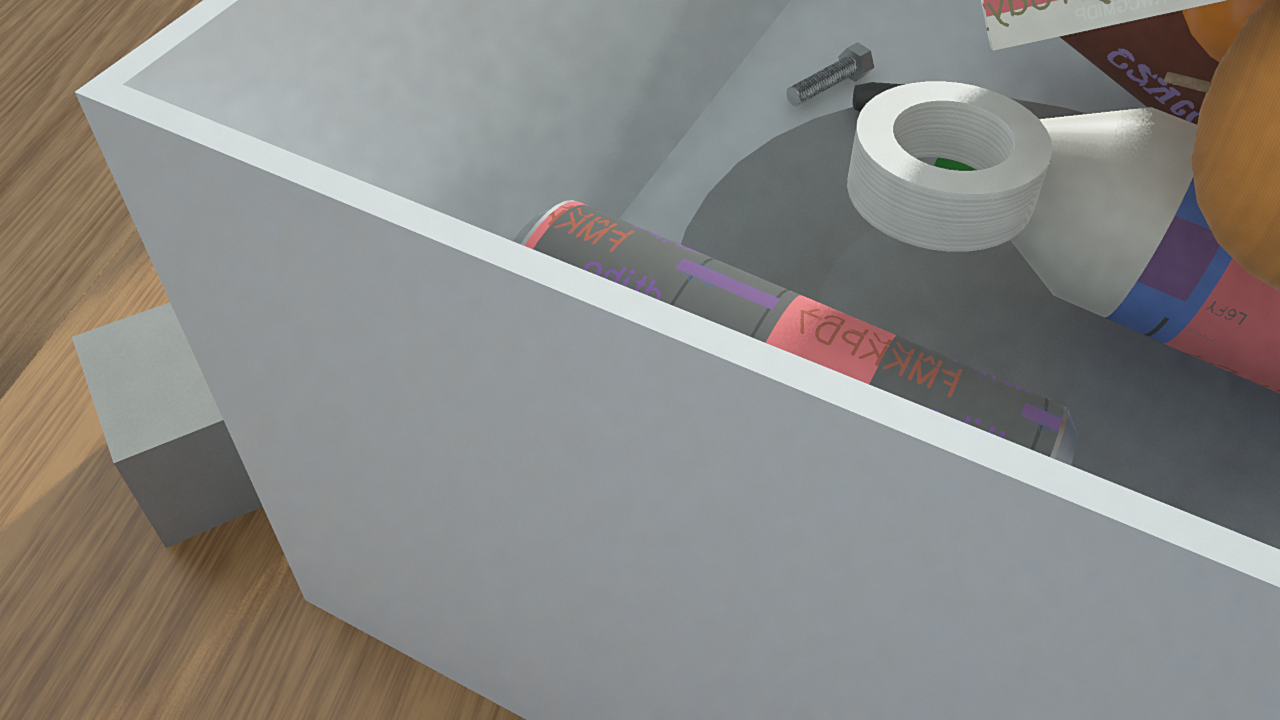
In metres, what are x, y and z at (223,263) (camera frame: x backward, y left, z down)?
(-0.187, 0.071, -0.016)

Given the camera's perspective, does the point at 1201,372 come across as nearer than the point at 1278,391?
No

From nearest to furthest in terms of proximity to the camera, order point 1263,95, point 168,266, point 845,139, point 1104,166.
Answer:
point 168,266, point 1263,95, point 1104,166, point 845,139

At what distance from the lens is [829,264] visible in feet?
1.24

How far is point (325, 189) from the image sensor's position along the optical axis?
0.16m

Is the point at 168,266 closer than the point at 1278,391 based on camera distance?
Yes

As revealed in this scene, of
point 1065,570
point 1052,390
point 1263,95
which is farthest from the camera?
point 1052,390

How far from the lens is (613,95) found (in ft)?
1.15

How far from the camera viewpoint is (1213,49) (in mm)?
331

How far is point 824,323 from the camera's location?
0.810 feet

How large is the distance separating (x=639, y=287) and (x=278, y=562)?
0.14 metres

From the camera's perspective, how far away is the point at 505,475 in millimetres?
192

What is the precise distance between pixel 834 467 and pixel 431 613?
0.14 meters

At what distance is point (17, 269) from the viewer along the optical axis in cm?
123.9

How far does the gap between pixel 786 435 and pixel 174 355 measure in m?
0.21

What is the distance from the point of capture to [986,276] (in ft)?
1.24

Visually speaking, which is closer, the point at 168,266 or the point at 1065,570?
the point at 1065,570

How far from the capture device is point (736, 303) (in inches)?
9.75

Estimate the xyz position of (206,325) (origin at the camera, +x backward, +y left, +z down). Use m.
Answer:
(-0.208, 0.082, -0.007)

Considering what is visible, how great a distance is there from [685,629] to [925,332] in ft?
0.62

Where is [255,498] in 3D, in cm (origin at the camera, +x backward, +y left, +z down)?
(-31.7, 11.1, 4.0)

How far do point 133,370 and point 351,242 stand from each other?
0.17 m
